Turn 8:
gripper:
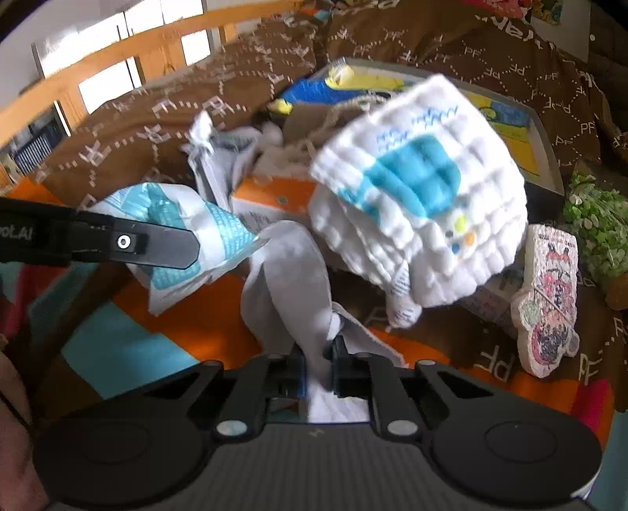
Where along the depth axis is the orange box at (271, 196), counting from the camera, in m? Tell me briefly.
The camera is 0.202 metres from the orange box at (271, 196).

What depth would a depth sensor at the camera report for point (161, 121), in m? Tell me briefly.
I'd say 0.269 metres.

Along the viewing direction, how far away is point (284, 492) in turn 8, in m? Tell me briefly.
0.038 metres from the camera.

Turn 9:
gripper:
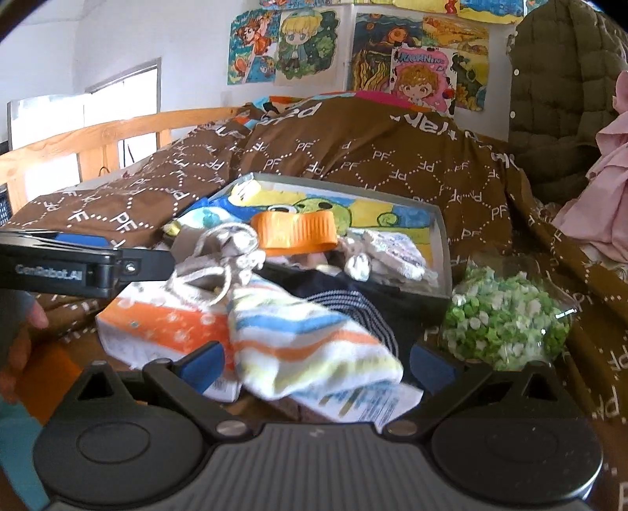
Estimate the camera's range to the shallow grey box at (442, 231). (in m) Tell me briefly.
Looks like 0.404 metres.

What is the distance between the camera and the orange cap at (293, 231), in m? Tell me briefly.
0.327 metres from the camera.

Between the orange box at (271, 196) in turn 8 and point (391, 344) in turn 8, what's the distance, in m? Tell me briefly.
Close to 0.132 metres.

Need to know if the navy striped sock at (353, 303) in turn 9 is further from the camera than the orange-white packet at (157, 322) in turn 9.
yep

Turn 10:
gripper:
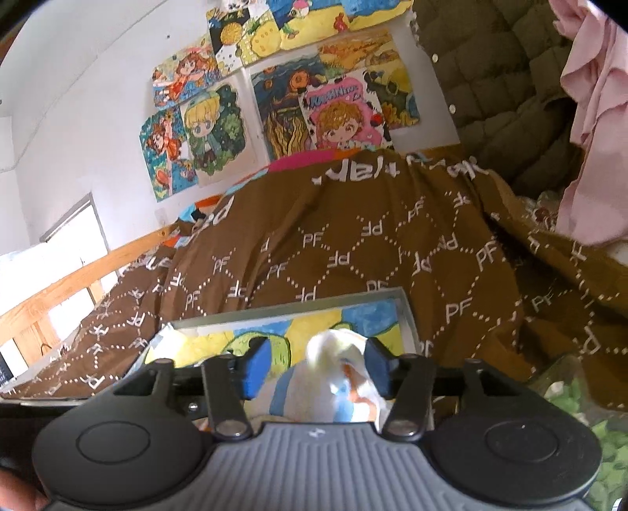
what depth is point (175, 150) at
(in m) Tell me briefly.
The camera is 1.024 metres from point (175, 150).

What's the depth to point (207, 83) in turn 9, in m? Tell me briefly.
1.129 metres from the camera.

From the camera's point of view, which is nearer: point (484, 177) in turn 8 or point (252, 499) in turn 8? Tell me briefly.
Closer: point (252, 499) in turn 8

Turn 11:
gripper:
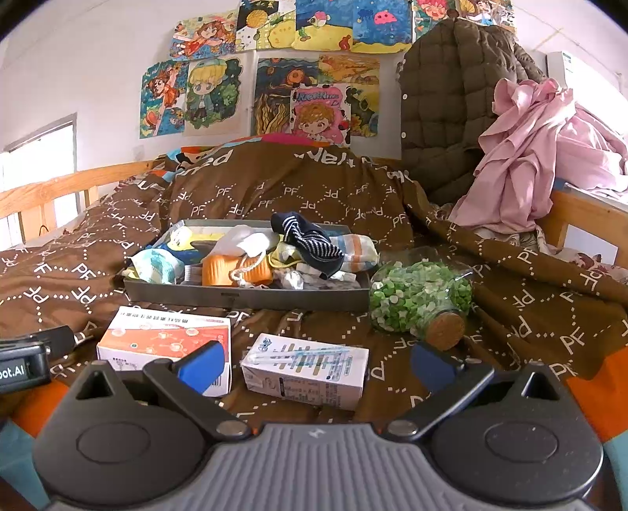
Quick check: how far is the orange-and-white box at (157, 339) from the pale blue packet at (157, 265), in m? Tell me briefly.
I'd say 0.189 metres.

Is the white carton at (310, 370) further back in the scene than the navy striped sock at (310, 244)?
nope

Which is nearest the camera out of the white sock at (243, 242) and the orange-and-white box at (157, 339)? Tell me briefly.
Looks like the orange-and-white box.

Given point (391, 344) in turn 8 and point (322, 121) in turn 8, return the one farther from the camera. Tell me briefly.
Point (322, 121) in turn 8 is the farther one.

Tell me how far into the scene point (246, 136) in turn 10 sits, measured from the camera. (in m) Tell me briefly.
Somewhere near 0.954 metres.

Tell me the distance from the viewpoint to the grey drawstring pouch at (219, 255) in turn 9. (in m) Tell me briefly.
Looks like 0.244 metres.

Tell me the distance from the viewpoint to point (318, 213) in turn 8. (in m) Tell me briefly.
About 0.177 metres from the camera.

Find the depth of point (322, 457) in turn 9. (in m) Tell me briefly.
Depth: 0.047 metres.

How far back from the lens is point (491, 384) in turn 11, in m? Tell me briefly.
Roughly 0.074 metres.

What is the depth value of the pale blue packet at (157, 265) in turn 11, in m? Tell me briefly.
It's roughly 0.390 metres from the lens.

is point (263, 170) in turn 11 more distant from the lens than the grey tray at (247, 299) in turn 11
yep

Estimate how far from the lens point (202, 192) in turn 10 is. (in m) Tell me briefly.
That's 1.067 metres.

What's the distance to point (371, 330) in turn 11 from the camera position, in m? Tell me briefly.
Somewhere near 0.344 metres.

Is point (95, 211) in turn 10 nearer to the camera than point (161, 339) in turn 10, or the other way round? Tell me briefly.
Looks like point (161, 339) in turn 10.

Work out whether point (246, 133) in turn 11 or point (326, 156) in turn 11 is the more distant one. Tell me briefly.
My answer is point (246, 133) in turn 11.

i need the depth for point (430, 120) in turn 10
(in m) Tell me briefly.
About 0.816 metres from the camera.

